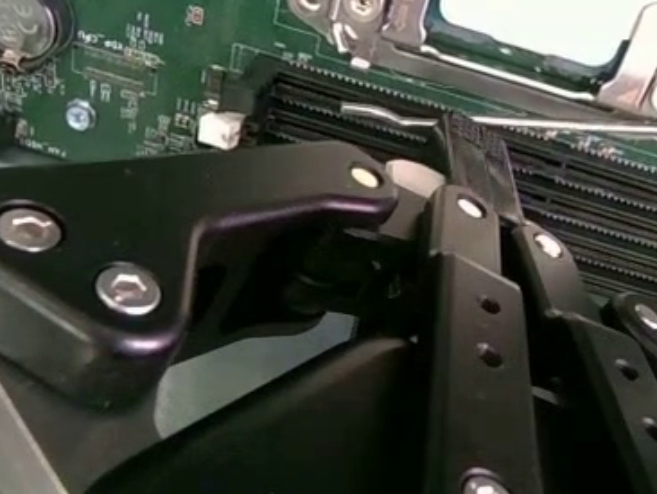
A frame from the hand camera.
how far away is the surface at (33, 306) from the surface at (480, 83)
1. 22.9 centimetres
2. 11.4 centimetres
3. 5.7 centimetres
2
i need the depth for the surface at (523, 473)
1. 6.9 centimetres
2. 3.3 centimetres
1
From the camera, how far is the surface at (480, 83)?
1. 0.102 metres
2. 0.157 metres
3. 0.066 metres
2
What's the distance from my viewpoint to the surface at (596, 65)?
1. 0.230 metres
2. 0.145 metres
2
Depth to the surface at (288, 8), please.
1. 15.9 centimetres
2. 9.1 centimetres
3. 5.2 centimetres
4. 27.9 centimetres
1
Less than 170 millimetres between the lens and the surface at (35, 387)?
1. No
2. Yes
2
